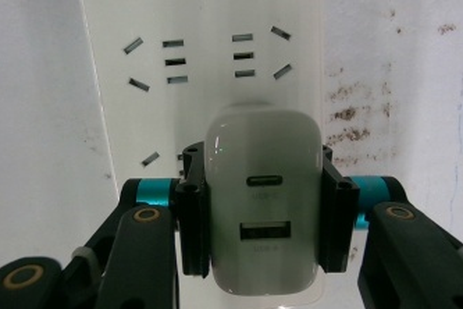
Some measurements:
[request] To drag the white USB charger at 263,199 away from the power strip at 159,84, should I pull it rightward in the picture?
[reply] yes
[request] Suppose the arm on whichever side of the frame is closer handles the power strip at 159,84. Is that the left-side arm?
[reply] yes
